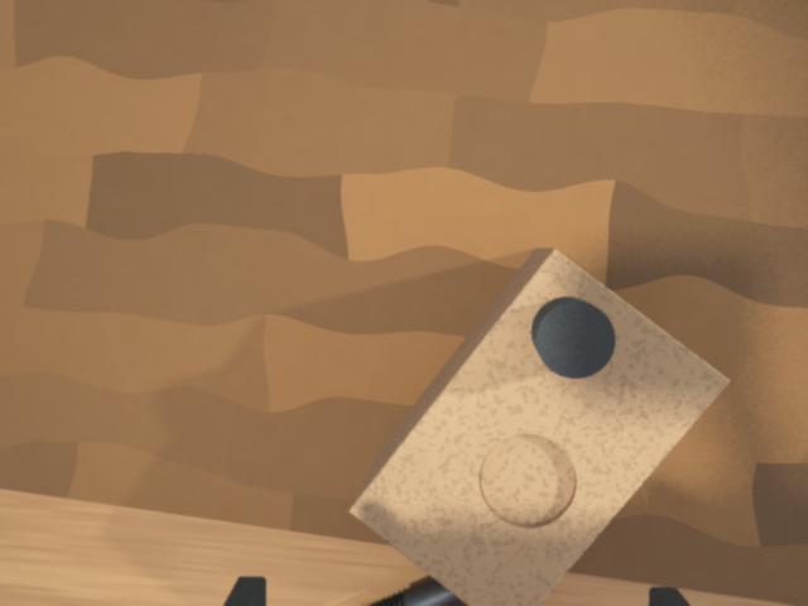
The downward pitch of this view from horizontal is 82°.
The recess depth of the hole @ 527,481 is 0.4 cm.
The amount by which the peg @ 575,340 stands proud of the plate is 2.0 cm.
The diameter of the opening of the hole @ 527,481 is 3.0 cm.
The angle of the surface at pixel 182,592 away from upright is 90°.
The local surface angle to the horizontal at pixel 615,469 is 0°.
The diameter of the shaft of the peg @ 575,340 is 2.2 cm.
